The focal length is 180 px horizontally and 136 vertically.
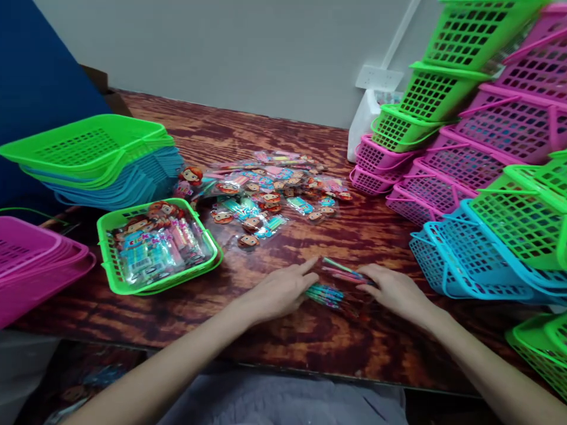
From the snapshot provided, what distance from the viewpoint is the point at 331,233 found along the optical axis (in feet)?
1.560

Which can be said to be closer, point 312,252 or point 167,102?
point 312,252

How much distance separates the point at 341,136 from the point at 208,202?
0.818 m

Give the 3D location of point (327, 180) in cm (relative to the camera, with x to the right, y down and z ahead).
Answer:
(14.9, -14.0, 60.7)

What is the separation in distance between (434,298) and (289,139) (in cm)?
89.5

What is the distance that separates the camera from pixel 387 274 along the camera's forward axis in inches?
11.85

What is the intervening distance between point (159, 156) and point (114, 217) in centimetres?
17.8

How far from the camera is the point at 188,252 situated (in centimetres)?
32.7

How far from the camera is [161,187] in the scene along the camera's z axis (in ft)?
1.470

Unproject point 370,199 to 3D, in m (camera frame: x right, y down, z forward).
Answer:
(0.293, -0.056, 0.591)

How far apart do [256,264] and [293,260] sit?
0.080m

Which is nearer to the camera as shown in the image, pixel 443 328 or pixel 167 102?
pixel 443 328

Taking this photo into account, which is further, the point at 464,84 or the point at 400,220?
the point at 400,220

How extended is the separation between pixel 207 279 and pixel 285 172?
43.3 centimetres

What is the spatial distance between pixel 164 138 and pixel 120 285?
35.7 cm

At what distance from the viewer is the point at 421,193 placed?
1.526 ft

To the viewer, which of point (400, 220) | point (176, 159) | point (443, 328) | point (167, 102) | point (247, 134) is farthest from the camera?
point (167, 102)

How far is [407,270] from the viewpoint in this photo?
1.370ft

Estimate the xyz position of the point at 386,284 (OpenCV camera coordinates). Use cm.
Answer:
(17.0, 15.7, 28.8)

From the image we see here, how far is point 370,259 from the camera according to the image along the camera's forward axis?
429mm

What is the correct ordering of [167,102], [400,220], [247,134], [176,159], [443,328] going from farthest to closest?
[167,102]
[247,134]
[400,220]
[176,159]
[443,328]

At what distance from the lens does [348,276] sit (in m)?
0.350

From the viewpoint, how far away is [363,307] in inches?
13.67
